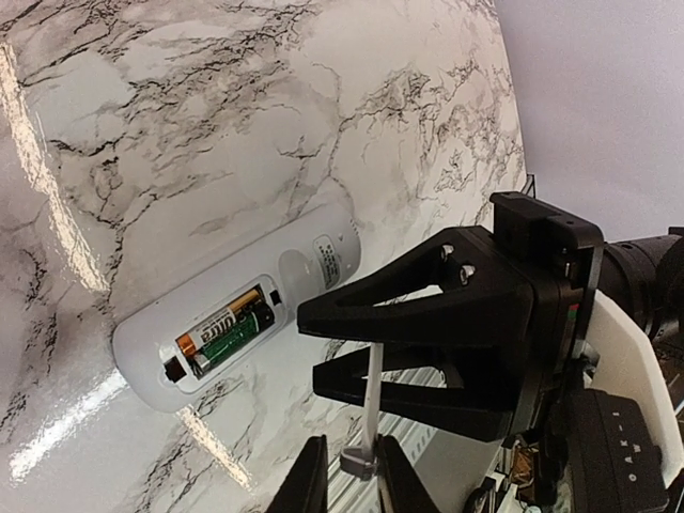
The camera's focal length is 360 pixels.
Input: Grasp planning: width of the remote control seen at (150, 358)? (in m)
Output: ~0.04m.
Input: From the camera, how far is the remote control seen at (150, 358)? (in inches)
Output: ~5in.
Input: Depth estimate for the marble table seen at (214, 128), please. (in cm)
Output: ~15cm.
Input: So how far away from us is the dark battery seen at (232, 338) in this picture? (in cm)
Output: ~15cm.
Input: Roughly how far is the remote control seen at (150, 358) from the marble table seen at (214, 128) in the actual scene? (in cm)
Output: ~10cm.
